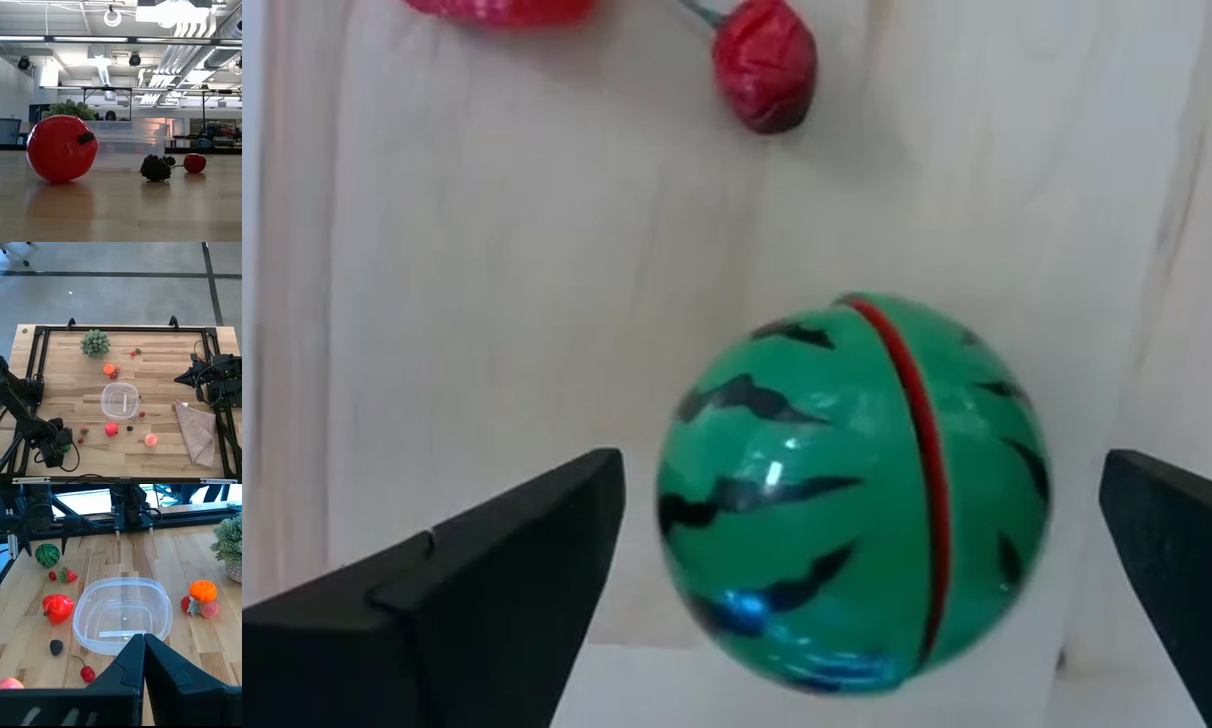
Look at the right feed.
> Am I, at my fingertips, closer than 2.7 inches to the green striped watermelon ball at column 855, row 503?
Yes
